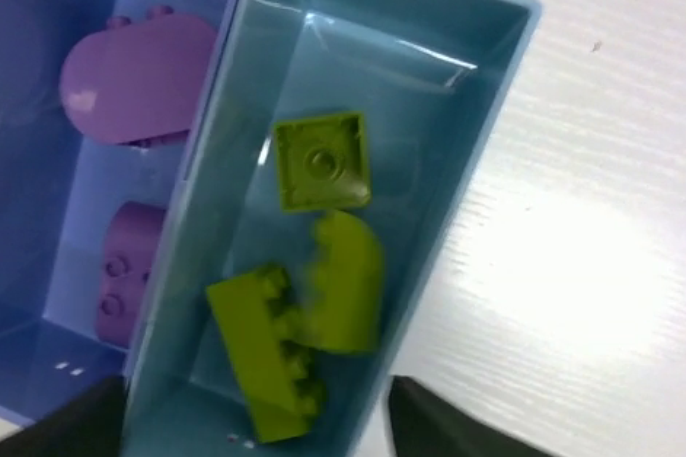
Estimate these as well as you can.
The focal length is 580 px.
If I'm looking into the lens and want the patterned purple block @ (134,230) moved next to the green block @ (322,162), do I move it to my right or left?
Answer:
left
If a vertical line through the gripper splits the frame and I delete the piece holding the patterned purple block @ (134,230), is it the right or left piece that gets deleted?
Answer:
left
